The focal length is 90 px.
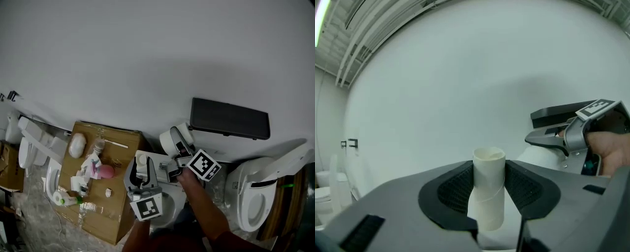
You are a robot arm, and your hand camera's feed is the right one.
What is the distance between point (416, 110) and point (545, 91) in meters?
0.556

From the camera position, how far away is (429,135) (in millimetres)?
386

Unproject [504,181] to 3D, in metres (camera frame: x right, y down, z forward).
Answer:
(0.034, 0.064, 0.096)

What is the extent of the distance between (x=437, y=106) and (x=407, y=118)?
7.62 inches

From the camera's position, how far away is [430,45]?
479mm

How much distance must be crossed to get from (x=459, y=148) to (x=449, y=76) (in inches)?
12.33

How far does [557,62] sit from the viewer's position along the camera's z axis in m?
0.242

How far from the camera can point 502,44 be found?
326 mm

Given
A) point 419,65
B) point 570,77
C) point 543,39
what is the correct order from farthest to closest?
point 419,65 → point 543,39 → point 570,77

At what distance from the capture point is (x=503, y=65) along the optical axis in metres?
0.316

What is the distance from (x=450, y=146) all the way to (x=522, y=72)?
396mm

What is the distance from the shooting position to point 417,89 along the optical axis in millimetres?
440

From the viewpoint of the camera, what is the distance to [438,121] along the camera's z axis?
1.235ft

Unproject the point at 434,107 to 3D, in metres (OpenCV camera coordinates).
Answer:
(-0.166, -0.074, 0.391)

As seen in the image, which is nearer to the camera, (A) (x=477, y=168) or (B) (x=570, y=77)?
(A) (x=477, y=168)

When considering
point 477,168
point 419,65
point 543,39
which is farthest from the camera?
point 419,65

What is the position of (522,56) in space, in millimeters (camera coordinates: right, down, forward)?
(205, -296, 294)

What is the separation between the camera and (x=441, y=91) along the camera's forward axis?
1.277 ft

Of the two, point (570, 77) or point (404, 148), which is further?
point (404, 148)

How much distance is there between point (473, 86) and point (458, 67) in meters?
0.138

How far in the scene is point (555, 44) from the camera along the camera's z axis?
0.795 feet

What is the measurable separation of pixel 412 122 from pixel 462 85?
30.0cm
